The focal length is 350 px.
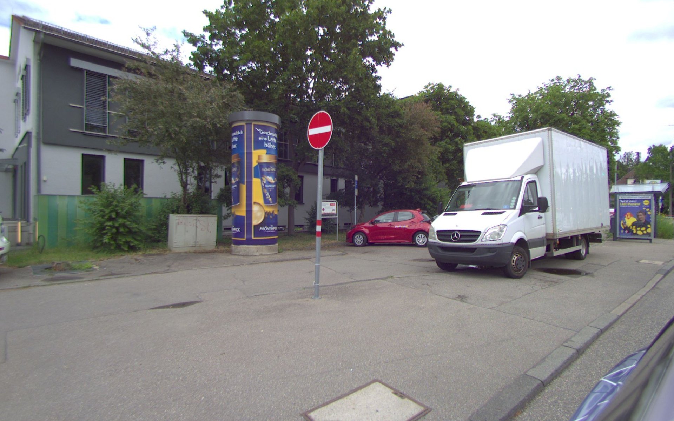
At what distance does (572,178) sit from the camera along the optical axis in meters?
9.10

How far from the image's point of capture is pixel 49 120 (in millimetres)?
13211

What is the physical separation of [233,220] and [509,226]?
7436 millimetres

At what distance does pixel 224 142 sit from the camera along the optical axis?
13083 millimetres

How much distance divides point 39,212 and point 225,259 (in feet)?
21.7

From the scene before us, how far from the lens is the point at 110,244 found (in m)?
10.5

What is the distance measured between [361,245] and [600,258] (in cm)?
792

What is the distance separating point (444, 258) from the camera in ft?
26.6

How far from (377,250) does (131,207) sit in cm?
812

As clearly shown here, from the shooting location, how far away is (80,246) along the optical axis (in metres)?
10.7

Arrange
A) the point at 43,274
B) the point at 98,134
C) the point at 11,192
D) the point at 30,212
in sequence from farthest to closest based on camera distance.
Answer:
1. the point at 11,192
2. the point at 98,134
3. the point at 30,212
4. the point at 43,274

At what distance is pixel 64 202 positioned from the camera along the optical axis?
37.5 ft

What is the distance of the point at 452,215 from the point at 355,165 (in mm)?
14677

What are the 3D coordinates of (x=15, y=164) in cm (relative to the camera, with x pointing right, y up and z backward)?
(-1484, 190, -1631)

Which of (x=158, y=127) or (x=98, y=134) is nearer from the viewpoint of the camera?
(x=158, y=127)

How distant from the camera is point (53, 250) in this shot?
405 inches

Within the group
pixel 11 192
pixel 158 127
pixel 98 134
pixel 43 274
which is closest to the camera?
pixel 43 274

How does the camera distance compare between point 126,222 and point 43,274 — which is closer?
point 43,274

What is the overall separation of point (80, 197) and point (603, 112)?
165 feet

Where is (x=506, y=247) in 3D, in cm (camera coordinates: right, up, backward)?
(355, -81, -710)

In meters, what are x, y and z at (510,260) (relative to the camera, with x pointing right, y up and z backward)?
(3.69, -1.08, -7.22)

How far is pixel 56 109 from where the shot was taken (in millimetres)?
13358

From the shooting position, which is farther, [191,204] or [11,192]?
[11,192]
